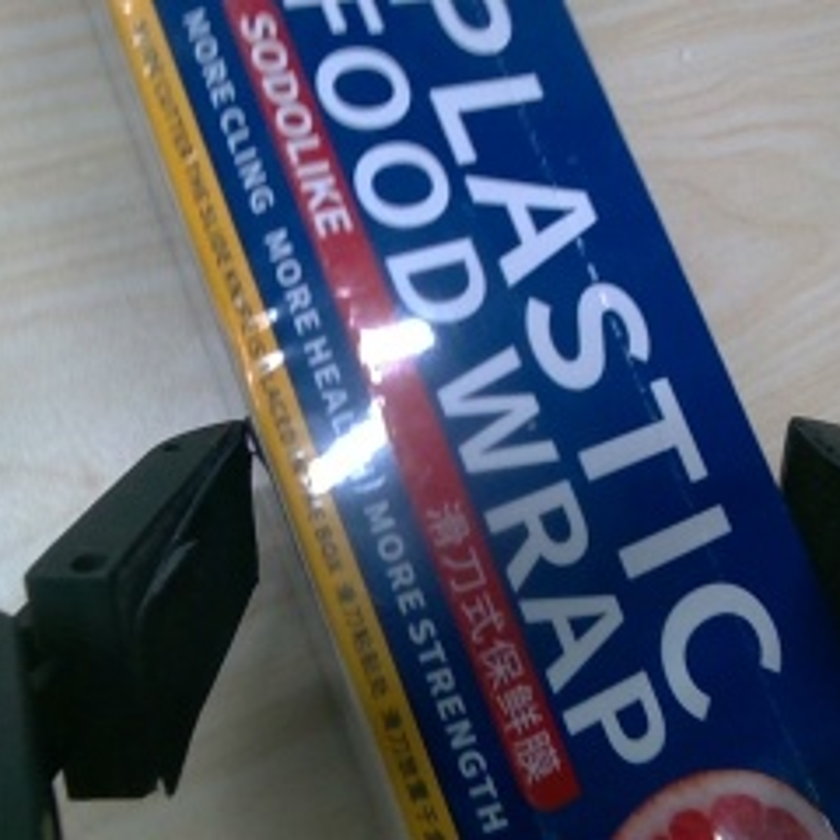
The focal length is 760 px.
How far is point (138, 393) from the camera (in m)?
0.12
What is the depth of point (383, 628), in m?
0.07
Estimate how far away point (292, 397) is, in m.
0.07
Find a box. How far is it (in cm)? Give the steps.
Location: (568, 586)
Edge pixels: (287, 514), (710, 336)
Size in pixels = √((710 - 287)² + (514 - 336)²) = 459 px
Physical size ≈ 4.9 cm
Distance from the camera = focal length × physical size / size in pixels = 760 × 4.9 / 459 = 8.1 cm
